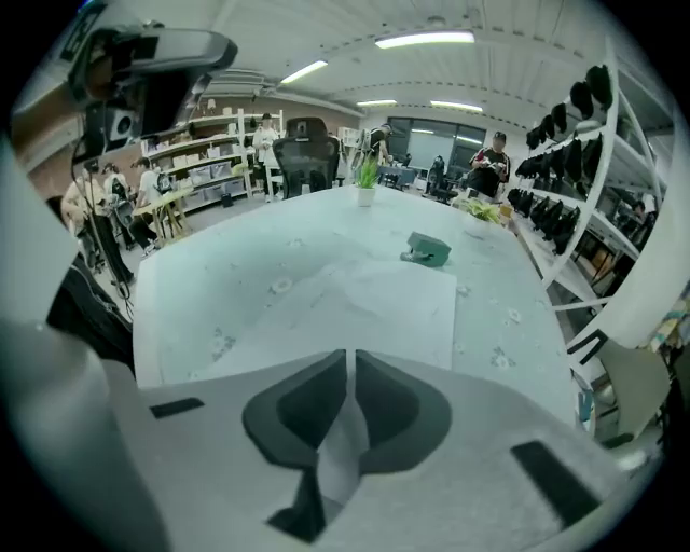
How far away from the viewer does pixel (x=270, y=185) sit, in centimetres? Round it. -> Estimated at 223 cm.
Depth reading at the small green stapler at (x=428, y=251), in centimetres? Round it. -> Depth: 19 cm.
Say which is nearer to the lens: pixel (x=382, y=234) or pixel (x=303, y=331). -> That's pixel (x=303, y=331).
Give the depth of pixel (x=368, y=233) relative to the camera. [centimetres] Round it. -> Maybe 27 cm.
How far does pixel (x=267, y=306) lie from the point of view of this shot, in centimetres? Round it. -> 14 cm from the camera.
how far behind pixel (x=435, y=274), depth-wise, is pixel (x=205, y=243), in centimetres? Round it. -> It's 3 cm deeper.
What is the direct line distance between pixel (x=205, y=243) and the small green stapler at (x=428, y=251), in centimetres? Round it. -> ~35 cm
